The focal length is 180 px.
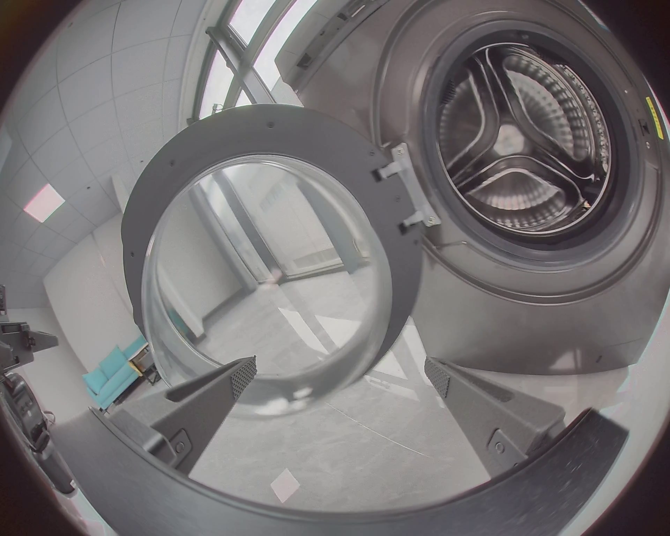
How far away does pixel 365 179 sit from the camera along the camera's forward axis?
0.687ft

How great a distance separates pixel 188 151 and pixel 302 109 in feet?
0.50

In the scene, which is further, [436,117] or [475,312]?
[475,312]

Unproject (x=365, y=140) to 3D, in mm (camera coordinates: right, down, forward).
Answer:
(38, -161, 199)

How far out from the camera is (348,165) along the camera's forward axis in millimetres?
203

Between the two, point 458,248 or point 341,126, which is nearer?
point 341,126

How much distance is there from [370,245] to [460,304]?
216 mm

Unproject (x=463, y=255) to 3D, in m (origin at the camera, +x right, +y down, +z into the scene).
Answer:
(0.199, -0.019, 0.247)

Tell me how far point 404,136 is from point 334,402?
2.209ft

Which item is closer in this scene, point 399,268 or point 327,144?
point 327,144

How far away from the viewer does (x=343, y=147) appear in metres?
0.20

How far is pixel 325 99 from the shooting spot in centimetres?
23.1

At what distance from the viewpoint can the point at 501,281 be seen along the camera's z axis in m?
0.22

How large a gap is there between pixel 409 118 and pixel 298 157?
0.16 m

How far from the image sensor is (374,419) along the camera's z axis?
15.09 inches

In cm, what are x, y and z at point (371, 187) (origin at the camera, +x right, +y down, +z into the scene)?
(4.5, -10.0, 21.3)

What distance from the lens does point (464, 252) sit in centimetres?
24.3

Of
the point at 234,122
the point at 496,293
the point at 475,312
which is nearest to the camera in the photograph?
the point at 234,122

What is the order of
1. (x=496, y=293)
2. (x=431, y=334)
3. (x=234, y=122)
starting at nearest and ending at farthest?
(x=234, y=122), (x=496, y=293), (x=431, y=334)

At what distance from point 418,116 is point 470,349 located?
44.9 cm

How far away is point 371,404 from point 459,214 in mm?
506

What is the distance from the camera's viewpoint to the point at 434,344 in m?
0.39

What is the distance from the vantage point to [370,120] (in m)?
0.22
